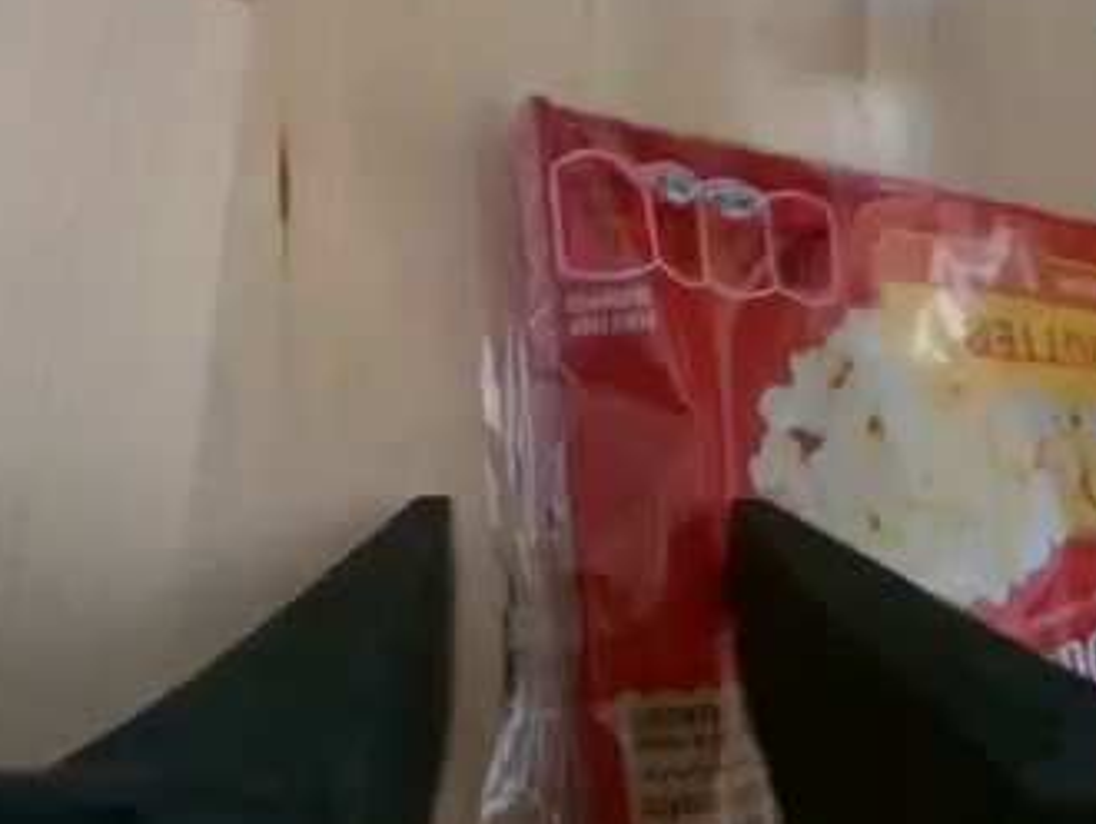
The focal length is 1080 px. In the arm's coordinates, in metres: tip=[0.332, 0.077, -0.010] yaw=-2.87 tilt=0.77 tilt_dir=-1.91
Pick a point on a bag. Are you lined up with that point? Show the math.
Bag: pixel (1007, 470)
Going straight down, the gripper lands at: (605, 536)
Gap right in the picture ≈ 0.056 m
Gap up in the picture ≈ 0.010 m
Picture right, in the arm's axes = (cos(yaw), sin(yaw)) = (cos(-2.87), sin(-2.87)) = (-0.963, -0.268)
Picture up, in the arm's axes = (-sin(yaw), cos(yaw)) = (0.268, -0.963)
Move = gap right × picture right + gap up × picture up = 0.056 × (-0.963, -0.268) + 0.010 × (0.268, -0.963) = (-0.051, -0.025) m
Goal = tip + move = (0.332, 0.077) + (-0.051, -0.025) = (0.281, 0.052) m
Distance to move = √((-0.051)² + (-0.025)²) = 0.057 m
Lined up (within 0.02 m)? 0.057 ≥ 0.02, so no
